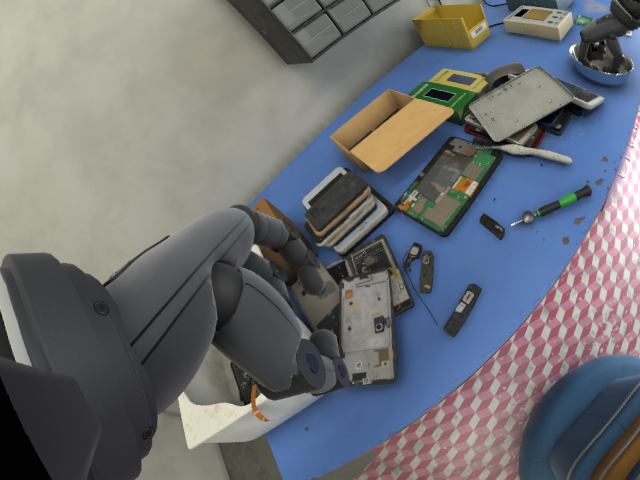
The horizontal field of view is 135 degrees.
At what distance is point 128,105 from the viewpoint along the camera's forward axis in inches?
18.82

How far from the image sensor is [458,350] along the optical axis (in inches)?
10.81

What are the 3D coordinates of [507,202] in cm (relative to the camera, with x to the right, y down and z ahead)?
(26.5, -5.3, 31.9)

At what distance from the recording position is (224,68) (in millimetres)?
538

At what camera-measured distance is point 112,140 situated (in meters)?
0.501

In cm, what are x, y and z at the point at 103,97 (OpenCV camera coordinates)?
(-50.9, -33.5, 43.4)

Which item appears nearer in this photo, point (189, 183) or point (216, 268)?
point (216, 268)

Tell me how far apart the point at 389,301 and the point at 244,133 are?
553 millimetres

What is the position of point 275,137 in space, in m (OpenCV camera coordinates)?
(-0.121, -0.278, 0.698)

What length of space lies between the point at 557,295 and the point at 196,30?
4.576ft

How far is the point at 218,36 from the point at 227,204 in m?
0.459

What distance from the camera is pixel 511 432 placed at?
1.988ft

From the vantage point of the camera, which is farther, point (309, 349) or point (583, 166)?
point (583, 166)

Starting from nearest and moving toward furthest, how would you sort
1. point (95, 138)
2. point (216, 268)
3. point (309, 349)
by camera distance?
point (216, 268), point (309, 349), point (95, 138)

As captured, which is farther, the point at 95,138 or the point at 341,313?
the point at 95,138

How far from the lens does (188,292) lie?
66mm

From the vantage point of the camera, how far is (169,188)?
2.102 ft

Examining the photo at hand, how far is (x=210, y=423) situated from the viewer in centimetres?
28.4

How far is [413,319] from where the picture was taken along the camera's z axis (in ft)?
1.080

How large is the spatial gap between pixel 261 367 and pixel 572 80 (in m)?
0.673

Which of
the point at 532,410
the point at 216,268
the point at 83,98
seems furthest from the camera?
the point at 532,410

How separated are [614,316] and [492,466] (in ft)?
2.271

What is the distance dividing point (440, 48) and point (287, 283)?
2.521 ft
